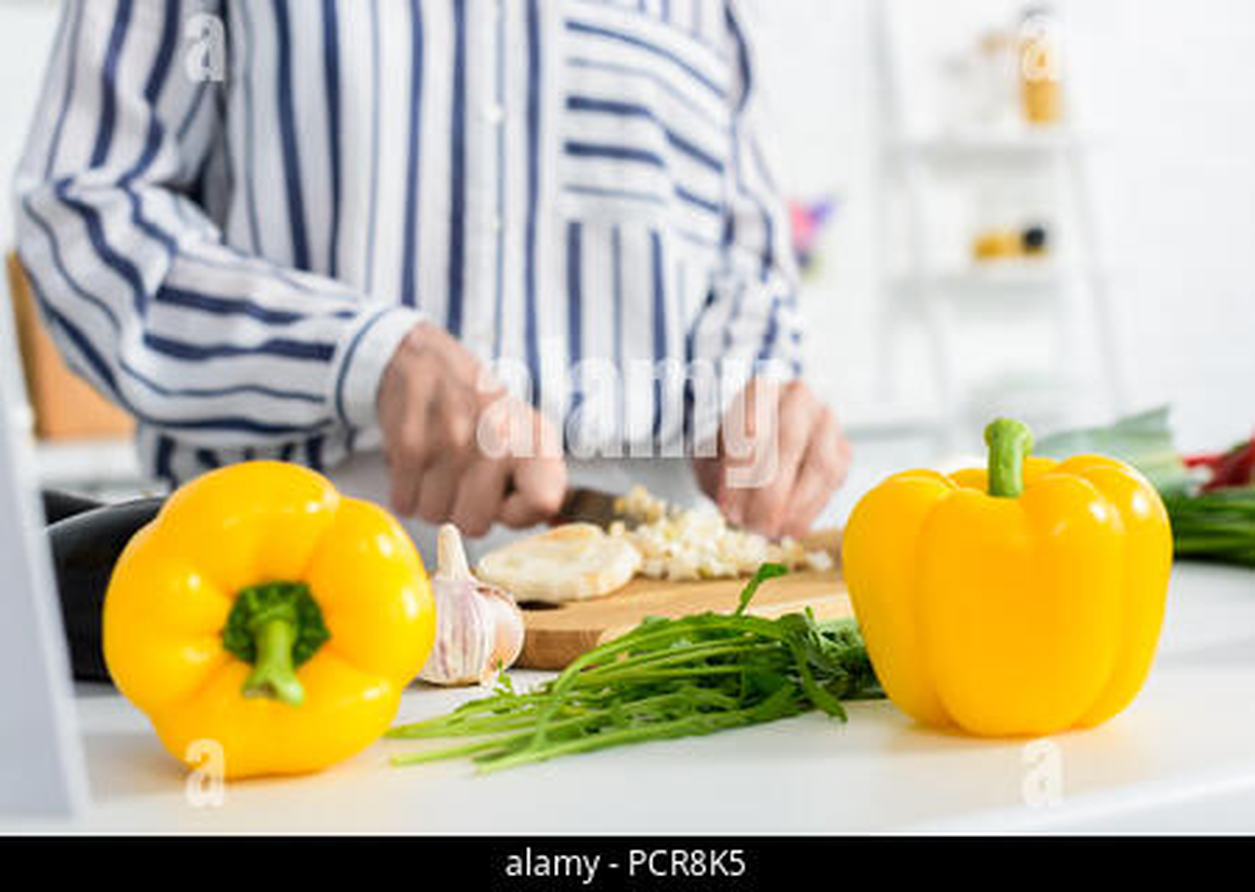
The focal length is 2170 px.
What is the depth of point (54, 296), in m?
1.046
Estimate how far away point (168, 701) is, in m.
0.579
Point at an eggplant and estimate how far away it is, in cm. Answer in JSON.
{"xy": [87, 567], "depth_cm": 69.6}
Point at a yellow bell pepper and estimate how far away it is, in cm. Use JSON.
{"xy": [1010, 589], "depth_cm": 59.3}
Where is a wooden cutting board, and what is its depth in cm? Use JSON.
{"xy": [670, 600], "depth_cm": 80.0}
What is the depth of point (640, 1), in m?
1.130
